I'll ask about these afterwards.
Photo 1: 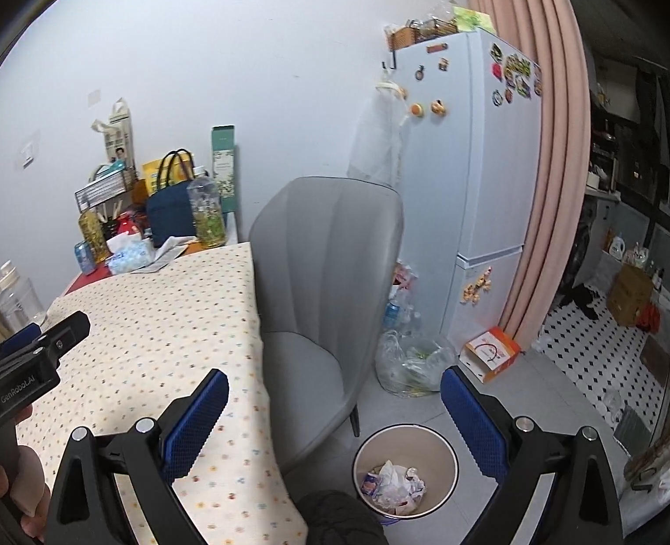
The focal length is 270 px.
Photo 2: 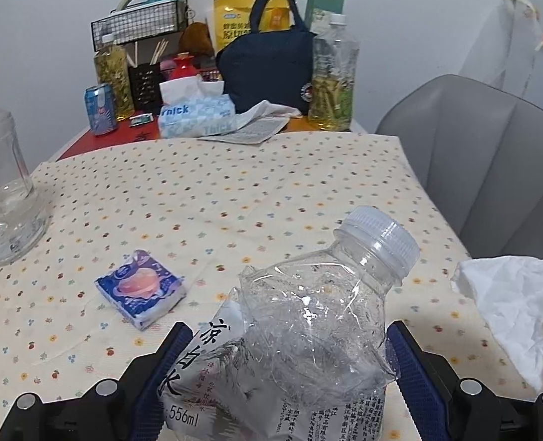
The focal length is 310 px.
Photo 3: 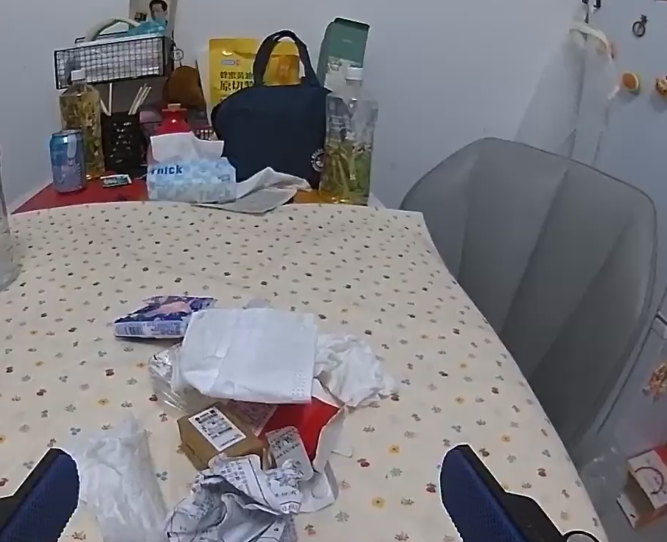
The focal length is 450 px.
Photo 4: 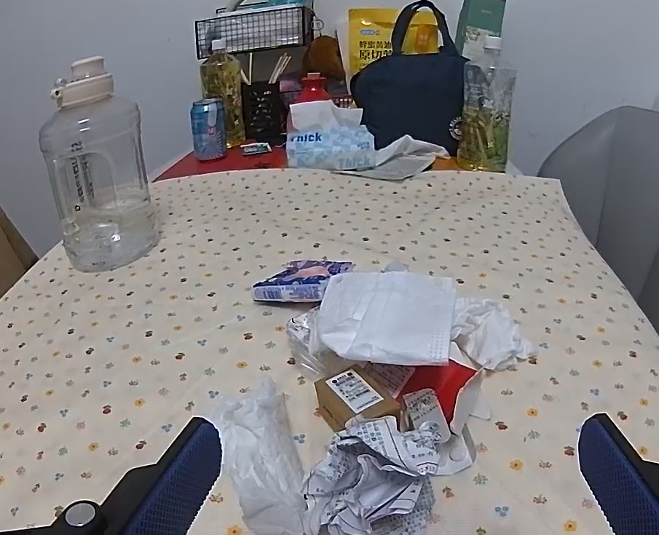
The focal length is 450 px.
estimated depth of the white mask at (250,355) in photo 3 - 27cm
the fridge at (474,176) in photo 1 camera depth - 78cm
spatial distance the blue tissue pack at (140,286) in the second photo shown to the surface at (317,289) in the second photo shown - 19cm
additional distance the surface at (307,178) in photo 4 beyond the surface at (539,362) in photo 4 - 36cm
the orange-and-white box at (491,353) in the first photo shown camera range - 111cm
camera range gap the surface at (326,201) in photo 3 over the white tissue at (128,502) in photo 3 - 60cm
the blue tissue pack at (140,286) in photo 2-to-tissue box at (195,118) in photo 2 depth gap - 28cm
